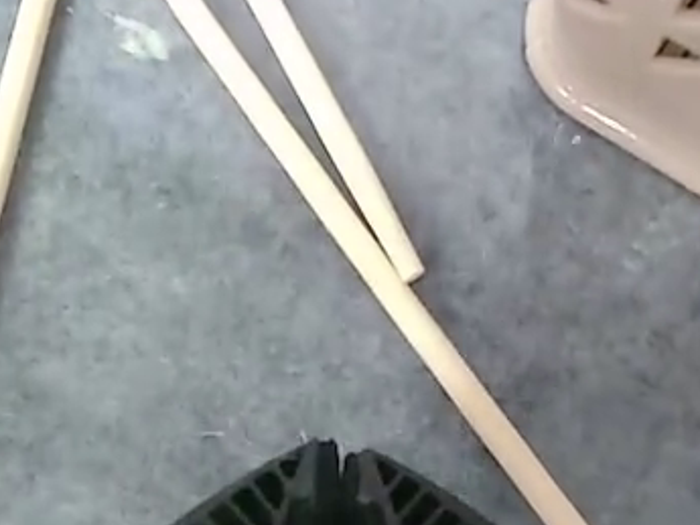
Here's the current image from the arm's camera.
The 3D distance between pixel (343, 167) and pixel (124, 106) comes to 45 millimetres.
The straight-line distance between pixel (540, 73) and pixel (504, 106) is 9 millimetres.
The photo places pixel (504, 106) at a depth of 171 millimetres.
